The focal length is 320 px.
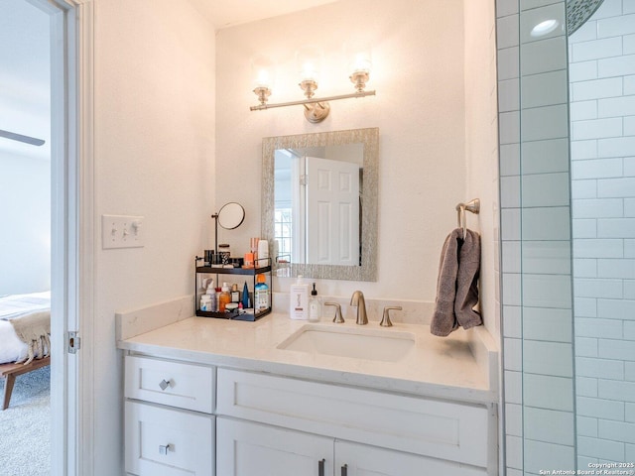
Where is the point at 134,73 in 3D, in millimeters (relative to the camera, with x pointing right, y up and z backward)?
(-693, 621, -1209)

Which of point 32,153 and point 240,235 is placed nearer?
point 240,235

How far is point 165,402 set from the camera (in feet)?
3.51

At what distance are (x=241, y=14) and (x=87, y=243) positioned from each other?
128 cm

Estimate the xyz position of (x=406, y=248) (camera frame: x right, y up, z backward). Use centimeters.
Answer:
(38, -4, -138)

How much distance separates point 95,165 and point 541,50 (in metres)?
1.26

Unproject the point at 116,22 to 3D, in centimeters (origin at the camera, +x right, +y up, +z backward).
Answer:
(-72, 77, -114)

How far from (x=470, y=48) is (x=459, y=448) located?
50.7 inches

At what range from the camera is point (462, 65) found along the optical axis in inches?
51.3

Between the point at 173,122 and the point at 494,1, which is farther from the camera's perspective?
the point at 173,122

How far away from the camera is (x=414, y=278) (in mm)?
1366

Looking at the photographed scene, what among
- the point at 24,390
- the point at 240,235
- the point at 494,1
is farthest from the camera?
the point at 24,390

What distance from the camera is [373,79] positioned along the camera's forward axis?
1.42m

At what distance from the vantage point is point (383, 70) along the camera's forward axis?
141 cm

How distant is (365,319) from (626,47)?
114 centimetres

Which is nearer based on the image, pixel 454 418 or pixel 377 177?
pixel 454 418

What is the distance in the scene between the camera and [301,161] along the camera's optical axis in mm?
1511

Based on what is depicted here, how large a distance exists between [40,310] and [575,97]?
352 centimetres

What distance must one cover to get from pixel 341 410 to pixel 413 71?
1328 mm

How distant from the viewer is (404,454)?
84 centimetres

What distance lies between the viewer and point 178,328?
1295 millimetres

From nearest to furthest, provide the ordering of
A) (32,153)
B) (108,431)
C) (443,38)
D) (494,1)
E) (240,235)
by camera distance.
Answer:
(494,1), (108,431), (443,38), (240,235), (32,153)

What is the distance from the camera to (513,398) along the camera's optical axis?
745mm
